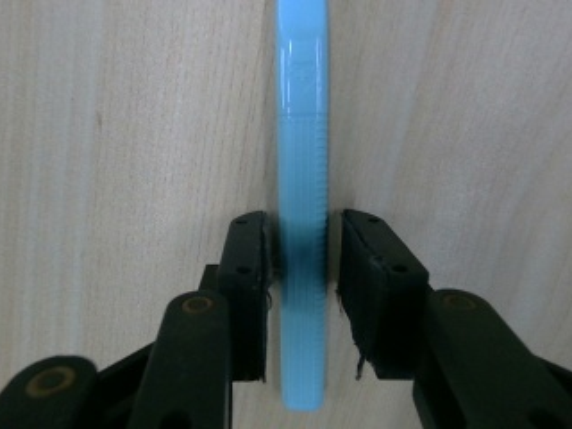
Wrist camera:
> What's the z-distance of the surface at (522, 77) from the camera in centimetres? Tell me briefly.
Maybe 10.3 centimetres.
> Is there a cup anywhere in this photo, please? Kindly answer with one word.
No
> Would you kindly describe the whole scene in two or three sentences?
A long, narrow, light blue object with a ribbed lower section lies on a pale surface with a wood-grain pattern. Two black gripper fingers reach in from the bottom of the photo, one on each side of the object. The object's upper end runs out of view at the top.
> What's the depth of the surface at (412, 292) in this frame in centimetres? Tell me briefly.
Maybe 6.9 centimetres.
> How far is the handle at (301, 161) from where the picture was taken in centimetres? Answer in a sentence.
It's 10.2 centimetres away.
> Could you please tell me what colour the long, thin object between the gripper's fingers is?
The long, thin object is light blue.
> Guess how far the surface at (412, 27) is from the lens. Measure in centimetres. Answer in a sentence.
That's 9.9 centimetres.
